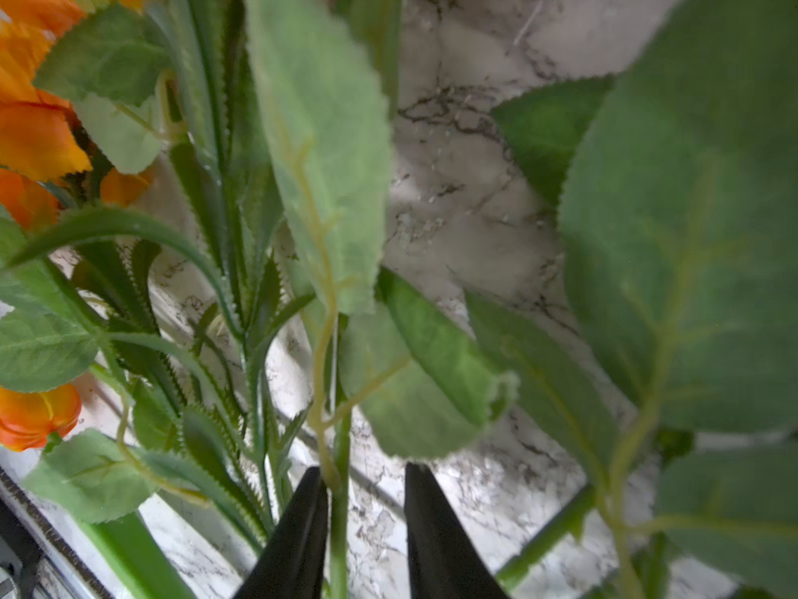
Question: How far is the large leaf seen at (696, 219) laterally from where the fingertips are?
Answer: 0.045m right

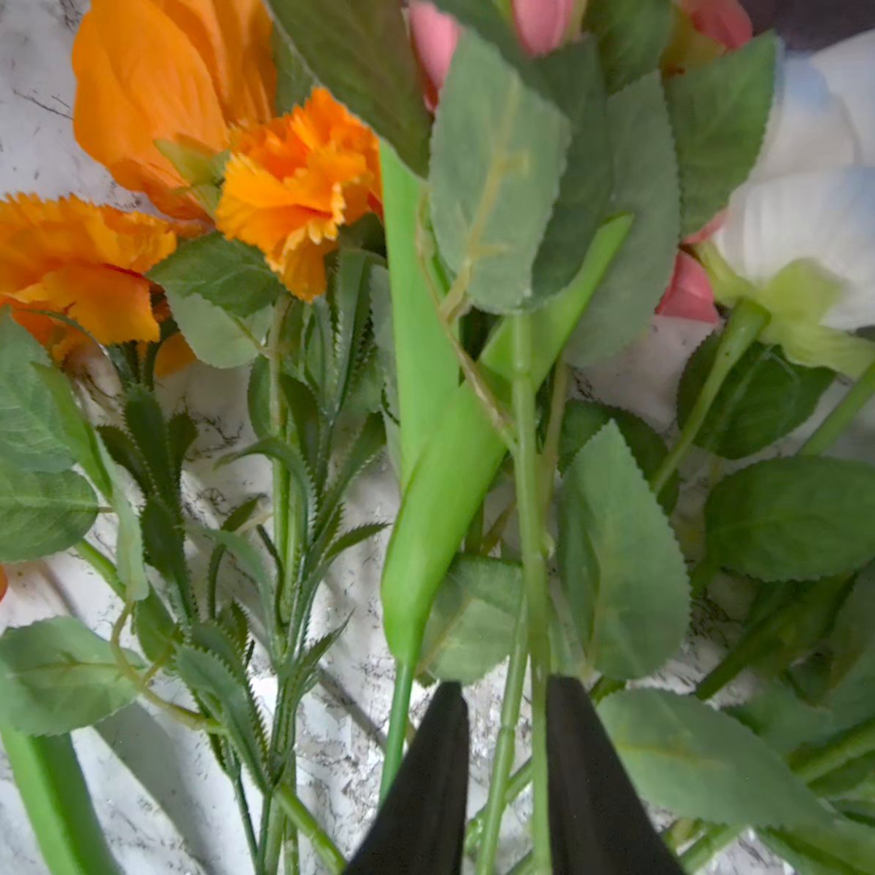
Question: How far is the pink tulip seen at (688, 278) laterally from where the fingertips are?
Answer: 0.050m right

